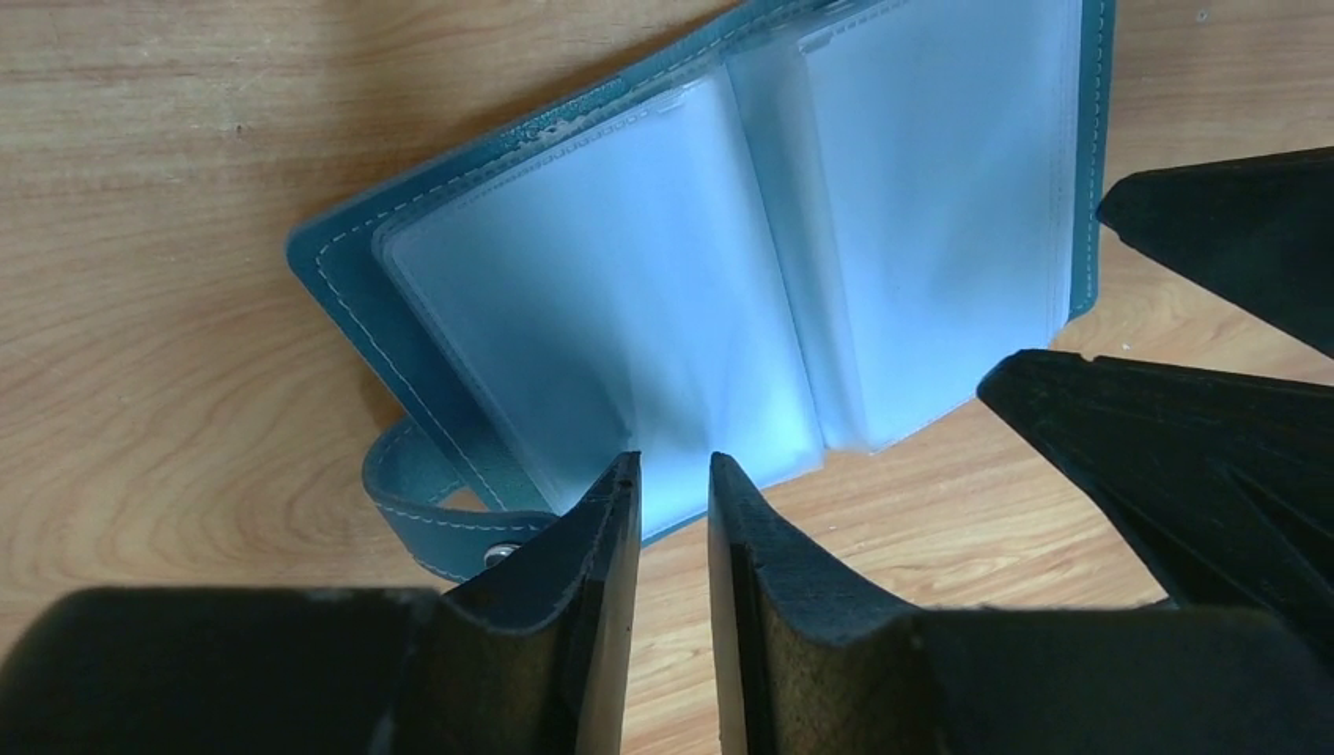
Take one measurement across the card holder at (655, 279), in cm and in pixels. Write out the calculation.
Physical span ≈ 15.6 cm
Edges: (395, 393), (1103, 109)
Span in pixels = sqrt((1103 - 395)^2 + (393 - 109)^2) = 763 px
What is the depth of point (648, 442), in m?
0.144
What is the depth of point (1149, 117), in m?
0.160
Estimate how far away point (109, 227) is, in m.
0.097
